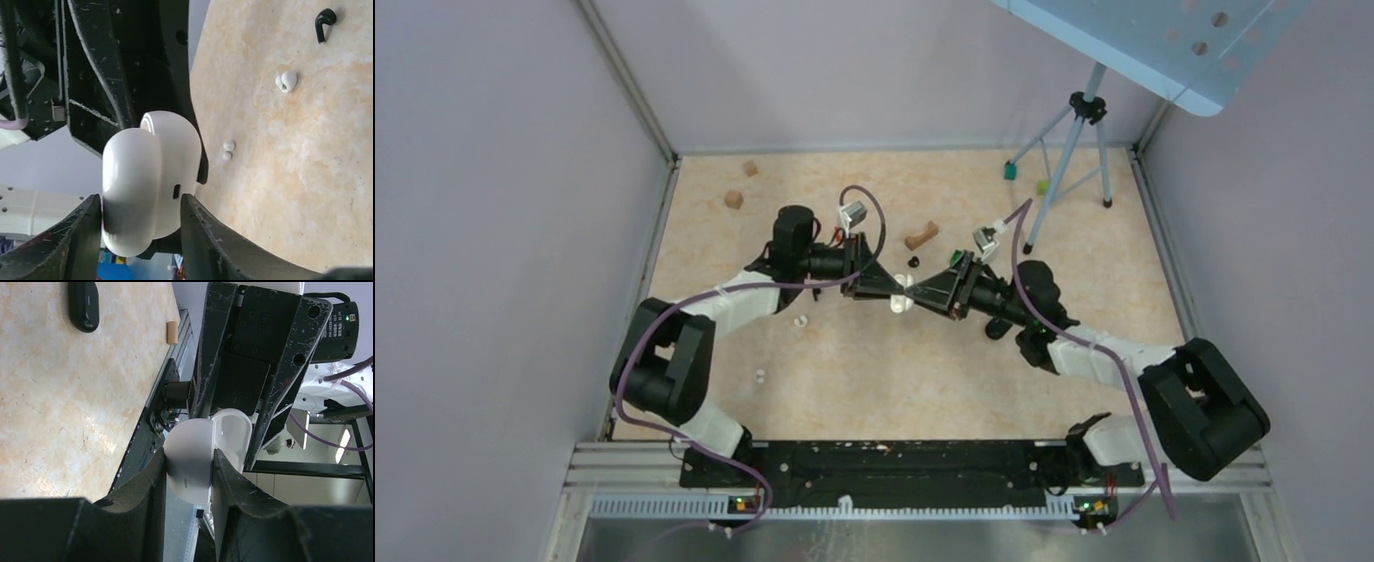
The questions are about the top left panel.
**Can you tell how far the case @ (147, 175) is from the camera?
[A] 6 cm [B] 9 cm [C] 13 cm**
[C]

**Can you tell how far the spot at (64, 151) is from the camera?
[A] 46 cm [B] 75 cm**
[B]

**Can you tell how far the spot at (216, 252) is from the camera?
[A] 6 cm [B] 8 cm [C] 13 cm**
[B]

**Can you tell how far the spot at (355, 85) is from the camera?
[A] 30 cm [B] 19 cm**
[A]

